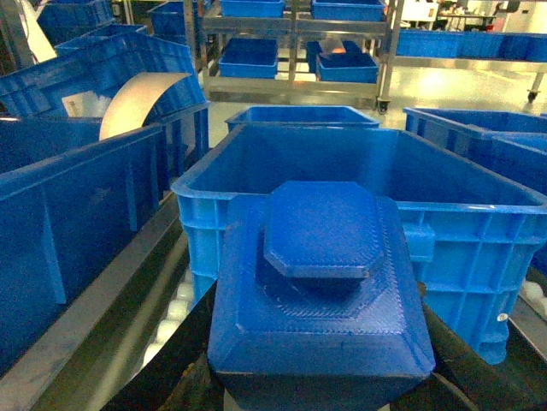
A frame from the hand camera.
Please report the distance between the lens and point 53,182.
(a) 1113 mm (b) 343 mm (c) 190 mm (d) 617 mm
(b)
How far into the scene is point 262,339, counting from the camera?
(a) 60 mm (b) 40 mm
(a)
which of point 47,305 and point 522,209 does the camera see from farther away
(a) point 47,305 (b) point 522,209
(a)
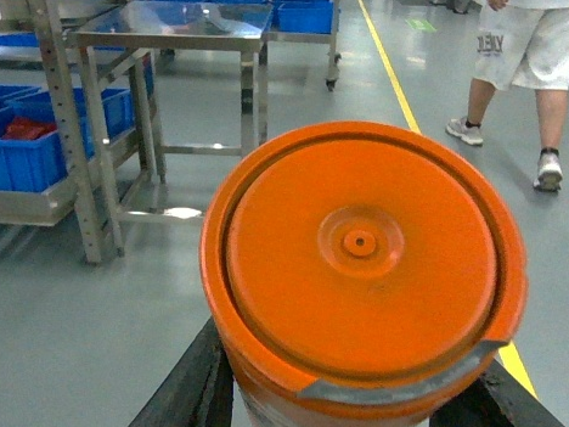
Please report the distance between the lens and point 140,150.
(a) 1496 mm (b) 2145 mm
(b)
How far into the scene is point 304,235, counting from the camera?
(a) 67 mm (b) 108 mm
(a)
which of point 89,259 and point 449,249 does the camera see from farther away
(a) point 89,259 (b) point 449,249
(a)
